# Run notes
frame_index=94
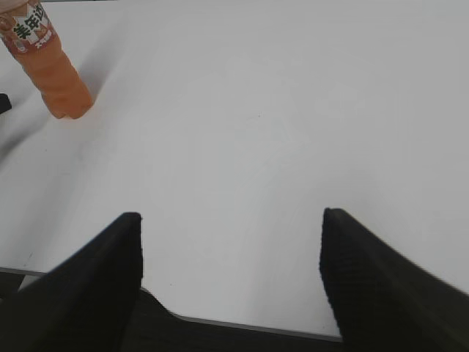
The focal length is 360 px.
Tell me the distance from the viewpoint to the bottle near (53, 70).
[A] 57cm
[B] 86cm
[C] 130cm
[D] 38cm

[D] 38cm

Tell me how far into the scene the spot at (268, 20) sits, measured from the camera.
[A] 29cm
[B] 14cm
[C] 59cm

[C] 59cm

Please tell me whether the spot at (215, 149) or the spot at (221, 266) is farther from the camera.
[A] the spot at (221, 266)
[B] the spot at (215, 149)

[B] the spot at (215, 149)

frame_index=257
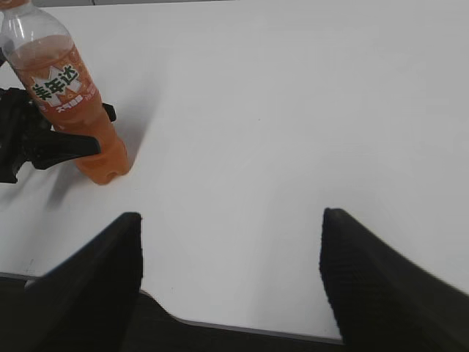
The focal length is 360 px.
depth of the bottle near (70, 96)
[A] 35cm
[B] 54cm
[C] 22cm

[A] 35cm

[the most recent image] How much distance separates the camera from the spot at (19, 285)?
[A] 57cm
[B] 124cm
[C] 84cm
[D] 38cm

[D] 38cm

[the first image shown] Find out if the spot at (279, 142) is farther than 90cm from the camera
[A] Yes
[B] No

[B] No

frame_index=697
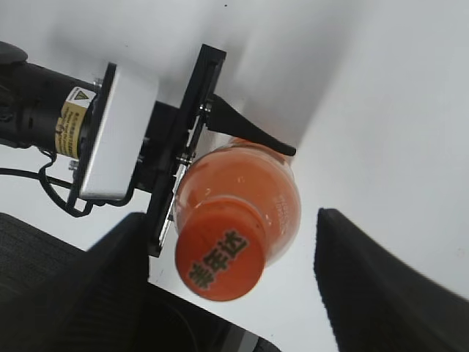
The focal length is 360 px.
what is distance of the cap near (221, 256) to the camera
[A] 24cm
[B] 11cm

[B] 11cm

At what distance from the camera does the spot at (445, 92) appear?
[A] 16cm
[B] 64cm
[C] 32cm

[C] 32cm

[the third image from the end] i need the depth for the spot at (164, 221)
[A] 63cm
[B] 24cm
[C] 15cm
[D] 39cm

[D] 39cm

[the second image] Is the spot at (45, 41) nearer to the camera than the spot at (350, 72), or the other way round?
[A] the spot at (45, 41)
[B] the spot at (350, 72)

[A] the spot at (45, 41)

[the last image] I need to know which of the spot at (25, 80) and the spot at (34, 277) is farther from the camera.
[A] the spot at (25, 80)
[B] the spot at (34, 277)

[B] the spot at (34, 277)

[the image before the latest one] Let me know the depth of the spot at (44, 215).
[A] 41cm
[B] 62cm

[A] 41cm

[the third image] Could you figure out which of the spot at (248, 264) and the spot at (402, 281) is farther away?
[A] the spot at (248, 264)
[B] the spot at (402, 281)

[A] the spot at (248, 264)

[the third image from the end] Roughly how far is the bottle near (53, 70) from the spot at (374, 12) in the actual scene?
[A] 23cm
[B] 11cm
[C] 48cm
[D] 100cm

[C] 48cm

